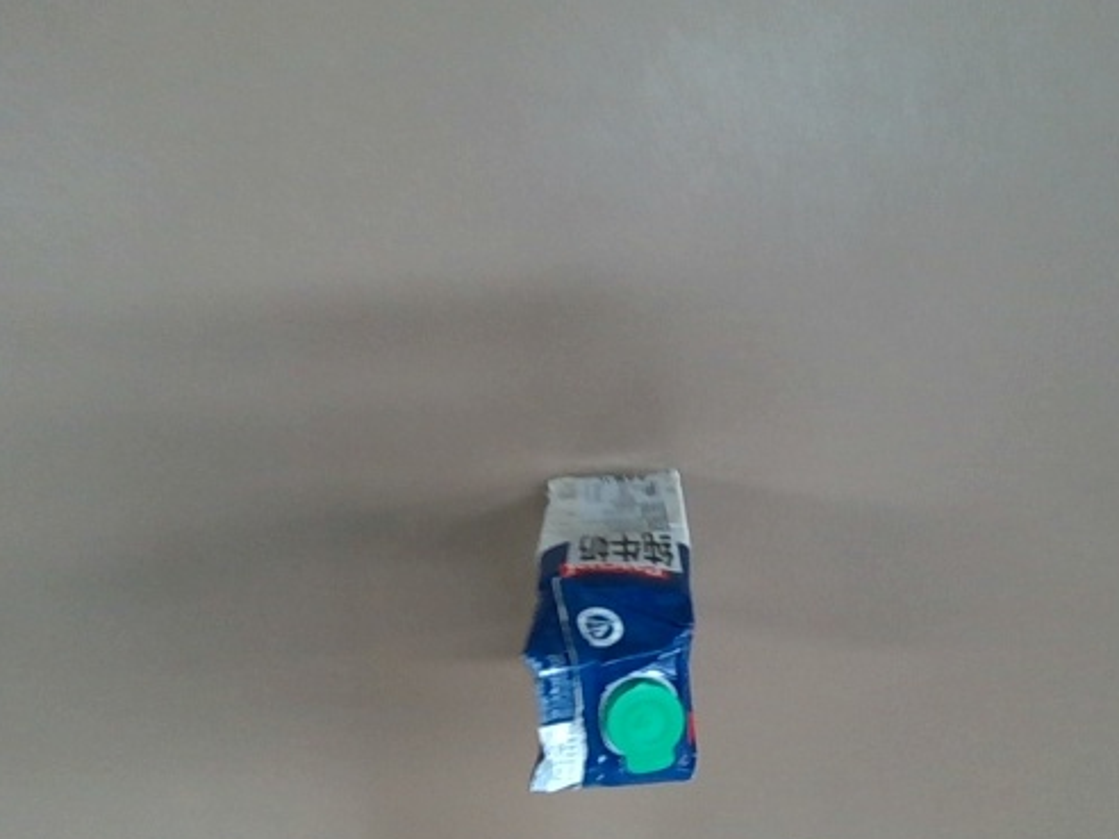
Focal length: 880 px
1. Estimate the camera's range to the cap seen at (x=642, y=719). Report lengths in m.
About 0.337 m.
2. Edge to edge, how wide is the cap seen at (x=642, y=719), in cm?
About 3.3 cm.
